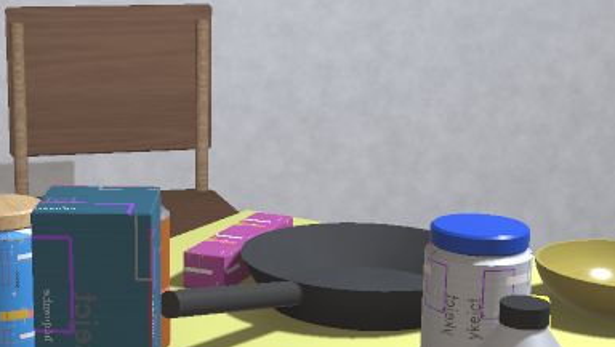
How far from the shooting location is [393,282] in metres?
1.159

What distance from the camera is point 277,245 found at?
117.9 centimetres

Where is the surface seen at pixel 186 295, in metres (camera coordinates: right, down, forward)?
(-0.094, 0.095, 0.881)

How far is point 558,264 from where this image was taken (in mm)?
1152

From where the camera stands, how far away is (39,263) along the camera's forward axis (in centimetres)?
59.9

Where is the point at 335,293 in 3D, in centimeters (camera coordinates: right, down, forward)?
(2.4, 10.5, 100.0)

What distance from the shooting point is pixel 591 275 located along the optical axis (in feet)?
3.810

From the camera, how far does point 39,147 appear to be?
2.275m

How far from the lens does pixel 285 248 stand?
118.5 cm

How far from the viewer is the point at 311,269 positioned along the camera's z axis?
1194 mm

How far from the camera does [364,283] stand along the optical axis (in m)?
1.151
